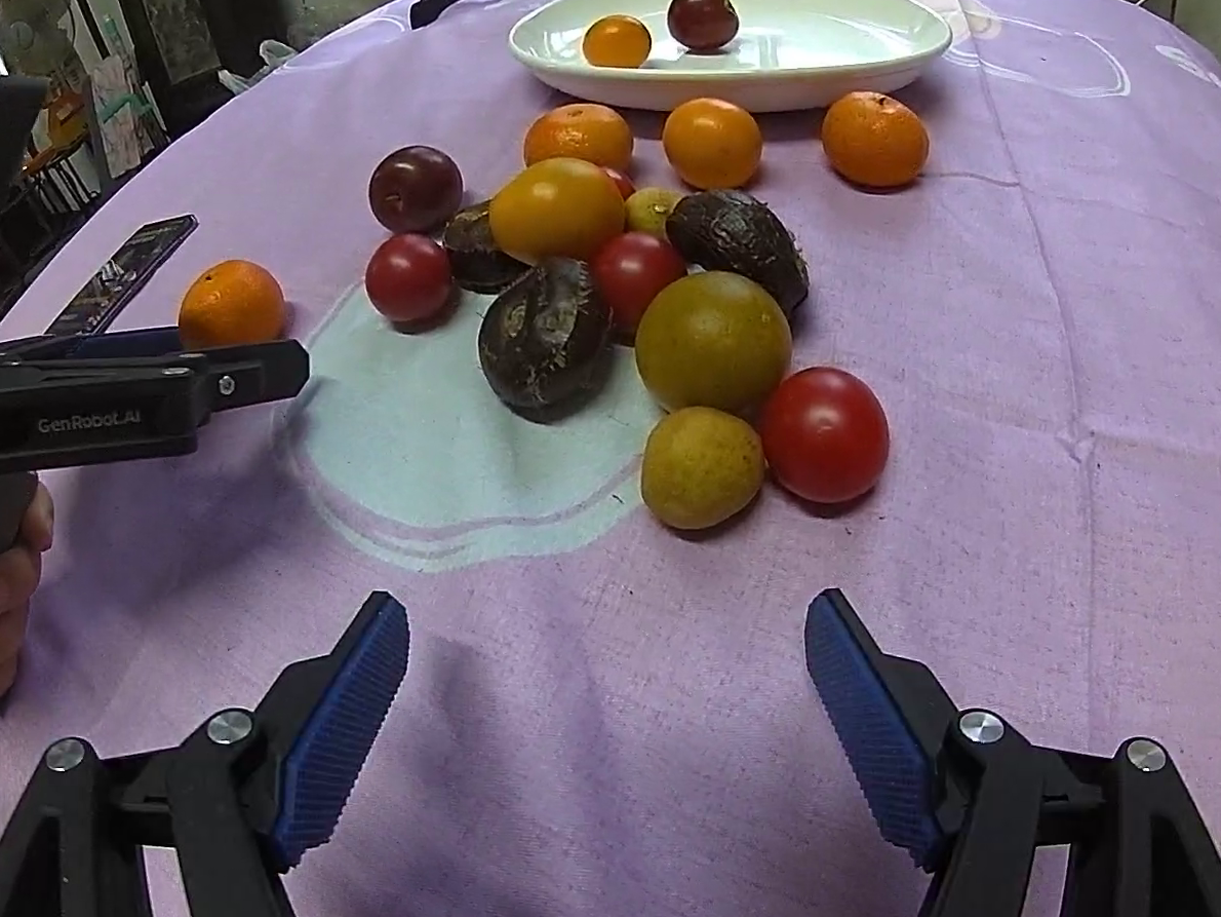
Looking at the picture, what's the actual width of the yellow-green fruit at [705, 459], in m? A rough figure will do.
I'd put it at 0.03 metres.

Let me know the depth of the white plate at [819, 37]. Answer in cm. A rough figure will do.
That's 32 centimetres.

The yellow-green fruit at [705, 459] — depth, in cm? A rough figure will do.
The depth is 13 centimetres.

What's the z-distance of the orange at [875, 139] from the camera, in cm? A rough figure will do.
20 centimetres, roughly.

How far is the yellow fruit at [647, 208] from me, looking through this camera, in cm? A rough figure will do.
The camera is 19 centimetres from the yellow fruit at [647, 208].

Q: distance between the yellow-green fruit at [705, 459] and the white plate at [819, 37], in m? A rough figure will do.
It's about 0.34 metres.

